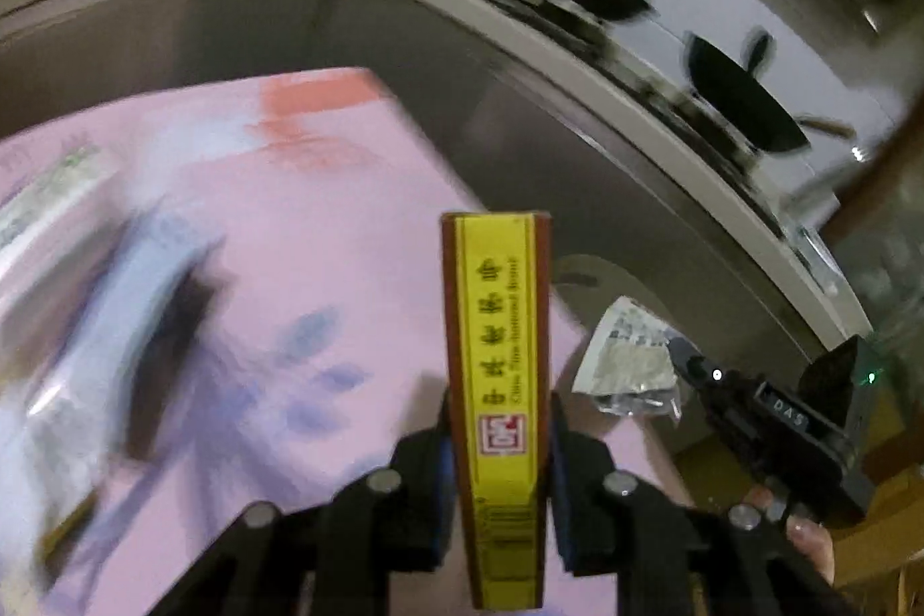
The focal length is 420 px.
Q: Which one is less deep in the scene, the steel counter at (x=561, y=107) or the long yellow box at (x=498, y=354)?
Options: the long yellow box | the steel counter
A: the long yellow box
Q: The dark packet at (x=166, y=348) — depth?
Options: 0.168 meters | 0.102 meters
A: 0.168 meters
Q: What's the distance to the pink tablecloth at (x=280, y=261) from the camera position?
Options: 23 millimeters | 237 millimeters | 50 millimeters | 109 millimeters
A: 237 millimeters
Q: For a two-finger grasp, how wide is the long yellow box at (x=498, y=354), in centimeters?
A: 2.1 centimeters
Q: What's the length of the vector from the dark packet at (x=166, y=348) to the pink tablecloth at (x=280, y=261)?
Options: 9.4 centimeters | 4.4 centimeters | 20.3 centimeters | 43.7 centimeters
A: 9.4 centimeters
